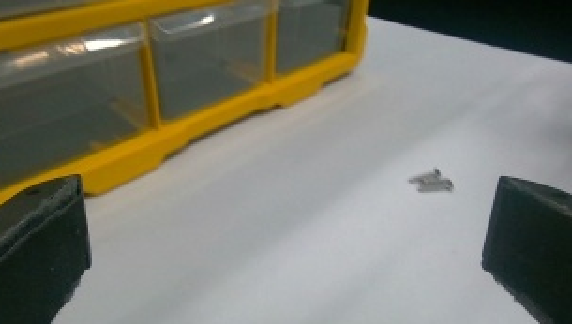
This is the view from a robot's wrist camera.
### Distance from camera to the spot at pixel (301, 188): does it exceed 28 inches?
Nope.

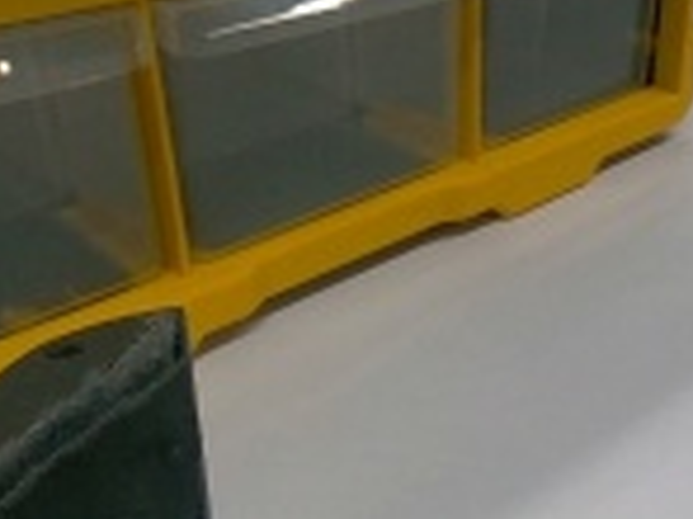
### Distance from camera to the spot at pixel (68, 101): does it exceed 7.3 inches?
Yep.

